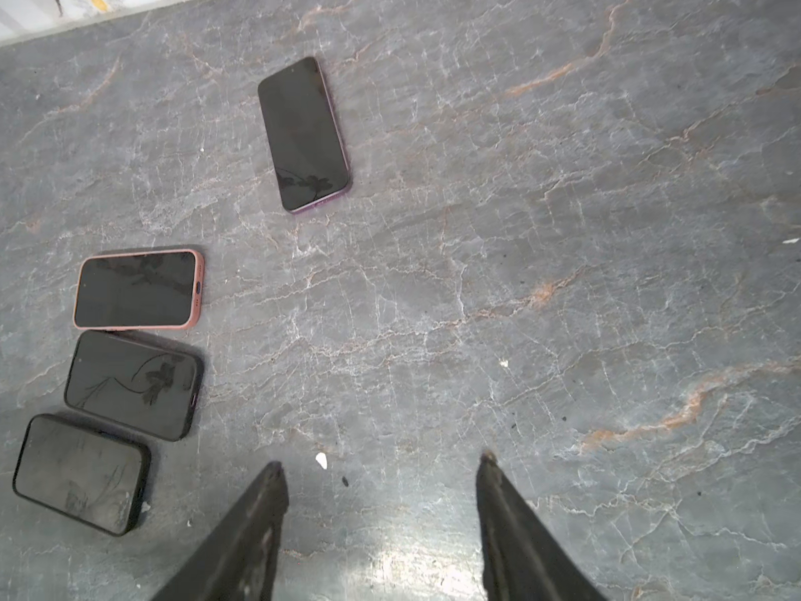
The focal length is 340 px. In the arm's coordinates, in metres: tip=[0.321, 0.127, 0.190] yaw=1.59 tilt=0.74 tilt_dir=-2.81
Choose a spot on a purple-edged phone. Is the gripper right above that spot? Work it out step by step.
Purple-edged phone: at (303, 135)
Going straight down, the gripper lands at: (437, 413)
Gap right in the picture ≈ -0.116 m
Gap up in the picture ≈ 0.239 m
Picture right, in the arm's axes = (cos(yaw), sin(yaw)) = (cos(1.59), sin(1.59)) = (-0.019, 1.000)
Picture up, in the arm's axes = (-sin(yaw), cos(yaw)) = (-1.000, -0.019)
Move = gap right × picture right + gap up × picture up = -0.116 × (-0.019, 1.000) + 0.239 × (-1.000, -0.019) = (-0.237, -0.121) m
New position = tip + move = (0.321, 0.127) + (-0.237, -0.121) = (0.084, 0.006) m
Length of the move = √((-0.237)² + (-0.121)²) = 0.266 m
Lined up (within 0.02 m)? 0.266 ≥ 0.02, so no
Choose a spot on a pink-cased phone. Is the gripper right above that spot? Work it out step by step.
Pink-cased phone: at (138, 289)
Going straight down, the gripper lands at: (437, 413)
Gap right in the picture ≈ -0.295 m
Gap up in the picture ≈ 0.108 m
Picture right, in the arm's axes = (cos(yaw), sin(yaw)) = (cos(1.59), sin(1.59)) = (-0.019, 1.000)
Picture up, in the arm's axes = (-sin(yaw), cos(yaw)) = (-1.000, -0.019)
Move = gap right × picture right + gap up × picture up = -0.295 × (-0.019, 1.000) + 0.108 × (-1.000, -0.019) = (-0.102, -0.297) m
New position = tip + move = (0.321, 0.127) + (-0.102, -0.297) = (0.219, -0.170) m
Length of the move = √((-0.102)² + (-0.297)²) = 0.314 m
Lined up (within 0.02 m)? 0.314 ≥ 0.02, so no
